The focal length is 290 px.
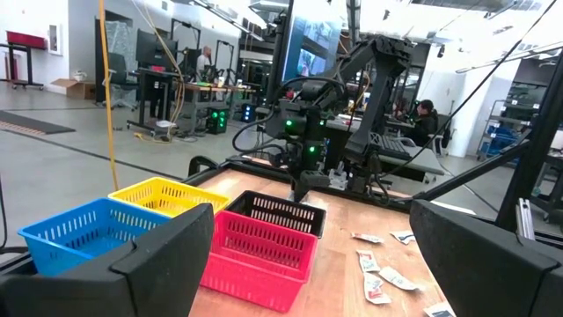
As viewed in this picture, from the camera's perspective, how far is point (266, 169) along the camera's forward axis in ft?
2.699

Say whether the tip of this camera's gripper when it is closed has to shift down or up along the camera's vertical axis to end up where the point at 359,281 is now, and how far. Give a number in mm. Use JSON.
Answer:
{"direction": "down", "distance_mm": 157}

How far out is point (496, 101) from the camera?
14.885ft

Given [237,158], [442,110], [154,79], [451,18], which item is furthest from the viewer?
[442,110]

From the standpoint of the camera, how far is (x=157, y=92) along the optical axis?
396.2 cm

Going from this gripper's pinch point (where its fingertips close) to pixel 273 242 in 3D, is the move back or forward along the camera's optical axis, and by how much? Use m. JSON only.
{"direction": "forward", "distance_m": 0.305}

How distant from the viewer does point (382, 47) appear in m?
0.638

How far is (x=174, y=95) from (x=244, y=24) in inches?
65.45

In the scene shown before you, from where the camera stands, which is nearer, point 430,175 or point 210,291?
point 210,291

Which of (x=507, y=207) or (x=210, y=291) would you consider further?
(x=507, y=207)

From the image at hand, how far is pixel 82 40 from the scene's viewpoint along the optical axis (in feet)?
15.341

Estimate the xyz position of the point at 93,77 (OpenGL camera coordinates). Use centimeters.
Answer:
(-330.7, 146.4, -490.9)

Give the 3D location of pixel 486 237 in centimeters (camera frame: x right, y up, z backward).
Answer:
(5.2, -1.9, -7.2)

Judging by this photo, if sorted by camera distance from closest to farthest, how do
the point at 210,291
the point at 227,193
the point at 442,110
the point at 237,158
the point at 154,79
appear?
the point at 210,291, the point at 227,193, the point at 237,158, the point at 154,79, the point at 442,110

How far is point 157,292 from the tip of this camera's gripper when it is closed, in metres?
0.059

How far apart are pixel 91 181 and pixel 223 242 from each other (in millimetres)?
2386

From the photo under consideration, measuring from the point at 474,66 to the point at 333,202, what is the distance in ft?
15.963

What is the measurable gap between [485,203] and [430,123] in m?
1.122

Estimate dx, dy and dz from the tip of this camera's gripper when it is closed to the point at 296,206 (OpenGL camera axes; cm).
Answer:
(1.4, -6.2, -40.6)

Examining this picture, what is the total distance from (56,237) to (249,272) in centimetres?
23.5

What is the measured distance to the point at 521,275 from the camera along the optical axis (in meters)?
0.062

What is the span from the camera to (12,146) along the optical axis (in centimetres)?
272.0

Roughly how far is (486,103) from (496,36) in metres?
1.013

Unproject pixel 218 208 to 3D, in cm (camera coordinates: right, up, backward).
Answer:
(-11.0, -7.9, -48.1)

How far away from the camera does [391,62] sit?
677 mm

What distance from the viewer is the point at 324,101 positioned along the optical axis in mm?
562

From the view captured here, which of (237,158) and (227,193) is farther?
(237,158)
